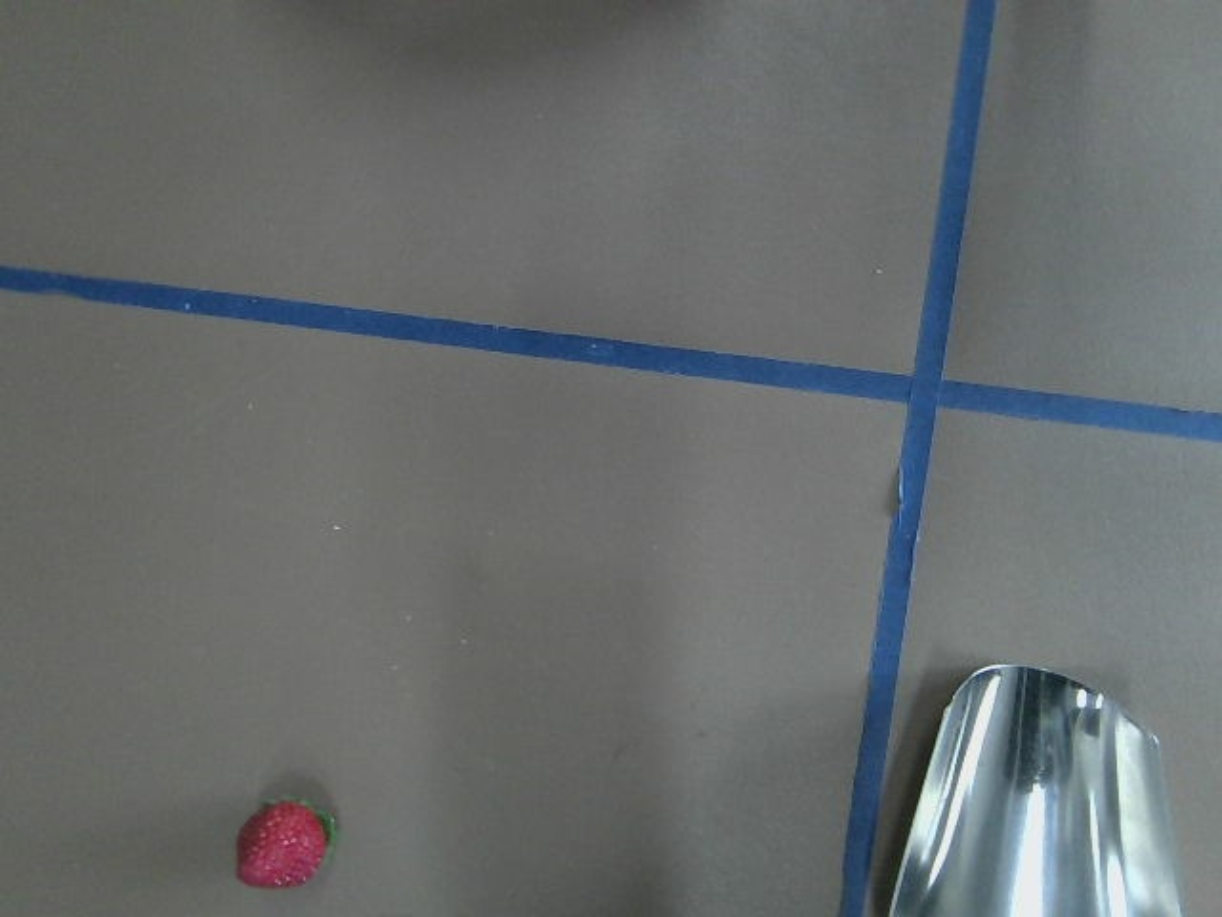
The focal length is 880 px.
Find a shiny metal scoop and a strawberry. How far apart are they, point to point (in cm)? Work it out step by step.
Shiny metal scoop: at (1041, 820), depth: about 31.3 cm
Strawberry: at (287, 839), depth: about 32.7 cm
Gap in the image plane: about 27.3 cm
Depth gap = 32.7 - 31.3 = 1.4 cm
Total distance = sqrt(gap in the image plane^2 + depth gap^2) = sqrt(27.3^2 + 1.4^2) = 27.3 cm
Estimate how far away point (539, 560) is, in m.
0.338
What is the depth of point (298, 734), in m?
0.348
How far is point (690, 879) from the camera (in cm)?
33.4
